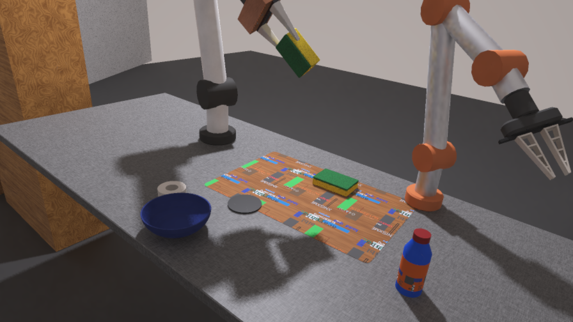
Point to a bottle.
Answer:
[414,264]

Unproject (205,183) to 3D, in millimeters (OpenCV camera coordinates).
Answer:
(-223, 61, 1057)

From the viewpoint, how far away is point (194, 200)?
2.981 feet

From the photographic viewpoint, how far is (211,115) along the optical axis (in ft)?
4.18

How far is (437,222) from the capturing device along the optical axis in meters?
0.95

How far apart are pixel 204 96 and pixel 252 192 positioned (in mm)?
401

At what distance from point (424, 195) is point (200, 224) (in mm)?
570

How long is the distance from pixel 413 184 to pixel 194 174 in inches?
24.13

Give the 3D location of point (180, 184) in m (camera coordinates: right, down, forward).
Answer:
(-0.276, 0.063, 1.001)

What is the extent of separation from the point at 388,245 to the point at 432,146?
27.2cm

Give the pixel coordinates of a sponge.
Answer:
[335, 182]

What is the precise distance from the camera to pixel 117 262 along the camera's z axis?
1.76 meters

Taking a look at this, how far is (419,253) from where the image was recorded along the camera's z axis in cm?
67.6

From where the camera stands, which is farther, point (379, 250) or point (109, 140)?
point (109, 140)

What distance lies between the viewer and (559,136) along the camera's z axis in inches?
28.13

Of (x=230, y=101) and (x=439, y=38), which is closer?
(x=439, y=38)

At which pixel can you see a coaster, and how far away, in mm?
[244,204], 963 mm

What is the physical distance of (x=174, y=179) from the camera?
106.6cm

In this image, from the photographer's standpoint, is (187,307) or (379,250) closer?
(379,250)

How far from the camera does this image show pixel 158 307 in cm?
154.4
